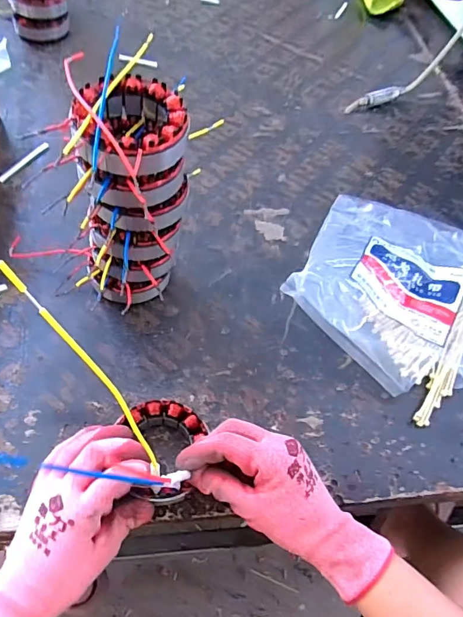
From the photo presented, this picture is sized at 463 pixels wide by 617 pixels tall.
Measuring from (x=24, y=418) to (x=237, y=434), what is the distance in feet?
0.667

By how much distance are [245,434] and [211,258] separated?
0.820 ft

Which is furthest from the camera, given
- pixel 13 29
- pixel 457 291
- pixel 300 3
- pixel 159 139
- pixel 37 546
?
pixel 300 3

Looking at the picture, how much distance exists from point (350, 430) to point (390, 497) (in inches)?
2.62

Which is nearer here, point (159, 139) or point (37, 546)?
point (37, 546)

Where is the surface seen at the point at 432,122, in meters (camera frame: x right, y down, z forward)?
(0.292, -0.267, 0.729)

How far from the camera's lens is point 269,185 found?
0.615 metres

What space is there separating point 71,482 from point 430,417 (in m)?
0.335

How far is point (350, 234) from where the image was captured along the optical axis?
54.1 cm

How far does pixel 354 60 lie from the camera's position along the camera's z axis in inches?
31.92

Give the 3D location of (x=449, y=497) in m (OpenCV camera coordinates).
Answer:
(0.194, 0.172, 0.398)

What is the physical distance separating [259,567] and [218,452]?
644 mm

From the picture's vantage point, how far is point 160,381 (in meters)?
0.423

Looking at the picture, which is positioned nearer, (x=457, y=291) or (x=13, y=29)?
(x=457, y=291)

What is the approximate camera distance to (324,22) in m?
0.865

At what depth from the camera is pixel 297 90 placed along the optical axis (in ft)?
2.441

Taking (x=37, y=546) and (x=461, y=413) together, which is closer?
(x=37, y=546)

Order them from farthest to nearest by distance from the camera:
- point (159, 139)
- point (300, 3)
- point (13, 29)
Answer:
1. point (300, 3)
2. point (13, 29)
3. point (159, 139)

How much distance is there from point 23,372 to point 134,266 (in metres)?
0.149

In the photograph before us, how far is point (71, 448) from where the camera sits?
0.322m

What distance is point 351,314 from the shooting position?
1.439 feet

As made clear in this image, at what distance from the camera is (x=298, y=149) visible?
663 mm

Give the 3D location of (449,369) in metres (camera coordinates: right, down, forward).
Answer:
(0.216, 0.065, 0.462)
